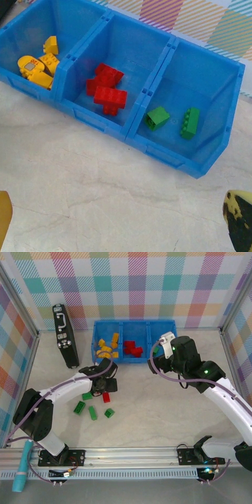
Prompt: from the fingertips, is the bin @ (x=100, y=123) under 210 mm away
Response: No

